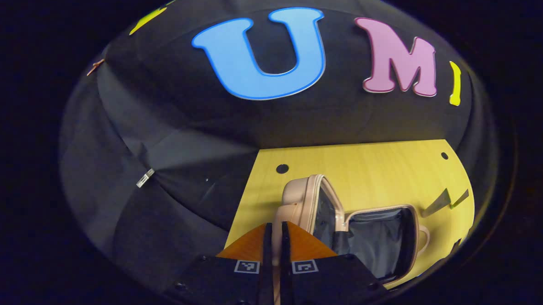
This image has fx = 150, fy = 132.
> Is pixel column 199, row 75 at a shallower depth than the wooden table at column 378, row 171? Yes or no?
Yes.
> Not the pixel distance, the real one: how far is the wooden table at column 378, row 171 from pixel column 212, row 109? No need to be exact.
I'd say 0.63m.
> Need the closer of pixel column 262, row 100 and pixel column 260, row 164 to the camera.
The nearer one is pixel column 262, row 100.
> I'd like the distance from the camera to pixel column 390, row 92. No need to be exact.
Around 0.29m.
> I'm wondering how far pixel column 150, row 160 is from pixel column 199, row 75. No need to be exact.
Around 0.37m, point to point.
> Quick one: depth of pixel column 212, row 109? No need to be exact.
That's 0.43m.
> camera to pixel column 150, row 160 distance pls
No need to be exact.
Approximately 0.40m.
